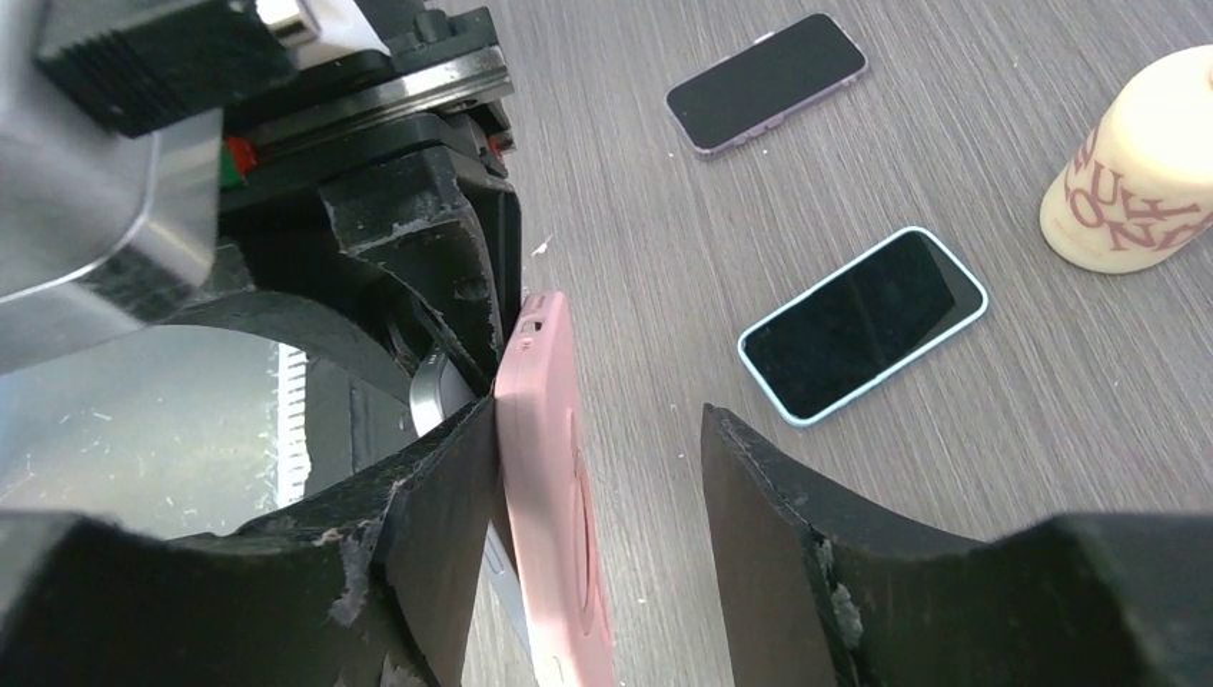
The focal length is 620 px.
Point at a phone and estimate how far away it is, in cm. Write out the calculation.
Location: (857, 328)
Edge pixels: (763, 388), (958, 261)
Size in the image = √((958 - 763)² + (388 - 261)²) = 233 px
Physical size ≈ 15.2 cm
Depth = focal length × physical size / size in the image = 620 × 15.2 / 233 = 40.4 cm
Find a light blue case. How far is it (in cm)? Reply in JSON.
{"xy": [794, 421], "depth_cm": 39.4}
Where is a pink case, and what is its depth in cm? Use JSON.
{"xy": [549, 501], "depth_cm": 14.6}
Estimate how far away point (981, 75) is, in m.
0.451
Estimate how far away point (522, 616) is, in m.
0.163
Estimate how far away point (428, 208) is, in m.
0.102
